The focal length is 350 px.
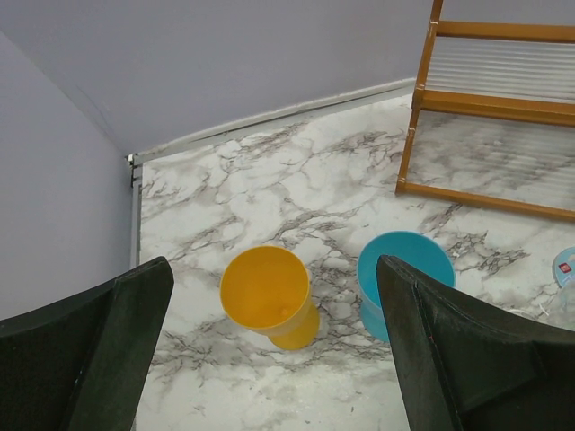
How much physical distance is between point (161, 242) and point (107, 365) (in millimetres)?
495

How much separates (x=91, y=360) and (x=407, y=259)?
310 mm

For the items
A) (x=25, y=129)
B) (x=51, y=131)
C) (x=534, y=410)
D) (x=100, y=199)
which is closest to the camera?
(x=534, y=410)

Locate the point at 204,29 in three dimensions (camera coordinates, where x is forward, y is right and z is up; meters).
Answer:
(0.509, -0.126, 0.278)

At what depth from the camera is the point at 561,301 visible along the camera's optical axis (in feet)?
1.399

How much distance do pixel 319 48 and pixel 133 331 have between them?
56.0 cm

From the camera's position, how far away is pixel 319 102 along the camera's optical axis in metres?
0.648

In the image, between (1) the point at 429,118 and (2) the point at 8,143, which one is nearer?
(2) the point at 8,143

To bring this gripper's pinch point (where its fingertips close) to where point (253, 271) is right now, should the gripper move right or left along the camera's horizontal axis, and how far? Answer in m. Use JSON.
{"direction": "left", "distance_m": 0.031}

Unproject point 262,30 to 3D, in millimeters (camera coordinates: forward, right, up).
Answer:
(527, -42, 285)

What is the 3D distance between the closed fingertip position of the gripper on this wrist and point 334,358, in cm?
33.9

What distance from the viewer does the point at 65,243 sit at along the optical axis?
468 mm

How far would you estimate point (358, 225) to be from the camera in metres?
0.521

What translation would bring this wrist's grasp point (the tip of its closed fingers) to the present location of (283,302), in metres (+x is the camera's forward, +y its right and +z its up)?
(0.273, -0.002, -0.080)

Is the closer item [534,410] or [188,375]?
[534,410]

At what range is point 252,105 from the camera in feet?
2.113

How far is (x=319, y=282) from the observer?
0.491 meters

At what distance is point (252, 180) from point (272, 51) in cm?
20.7

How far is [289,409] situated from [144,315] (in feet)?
1.206

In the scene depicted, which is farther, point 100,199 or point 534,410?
point 100,199

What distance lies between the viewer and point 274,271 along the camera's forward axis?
0.379m

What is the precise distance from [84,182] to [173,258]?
0.597 ft

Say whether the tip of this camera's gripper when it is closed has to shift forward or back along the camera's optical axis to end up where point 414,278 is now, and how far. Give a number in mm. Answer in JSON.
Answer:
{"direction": "back", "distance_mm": 36}

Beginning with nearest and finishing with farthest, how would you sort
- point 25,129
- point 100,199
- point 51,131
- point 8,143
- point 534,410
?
point 534,410
point 8,143
point 25,129
point 51,131
point 100,199

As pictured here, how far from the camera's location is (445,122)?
578 millimetres

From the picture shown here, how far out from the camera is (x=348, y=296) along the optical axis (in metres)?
0.476

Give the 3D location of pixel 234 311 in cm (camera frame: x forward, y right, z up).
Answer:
(33.9, -5.4, -8.7)
